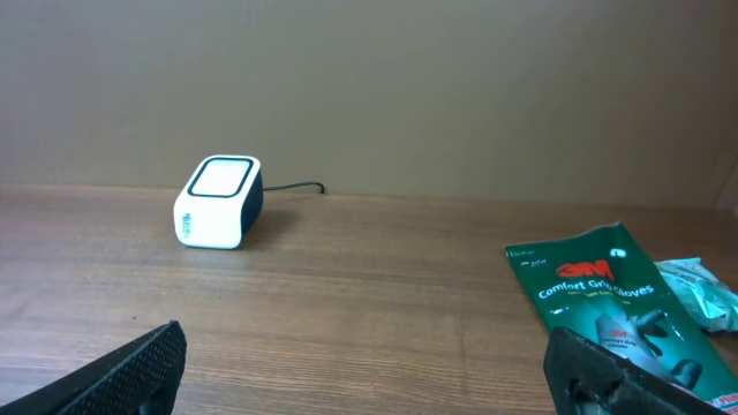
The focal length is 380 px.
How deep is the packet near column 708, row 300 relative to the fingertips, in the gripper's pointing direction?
216 millimetres
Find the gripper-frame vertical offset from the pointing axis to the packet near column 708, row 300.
down: 158 millimetres
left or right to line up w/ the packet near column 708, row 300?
right
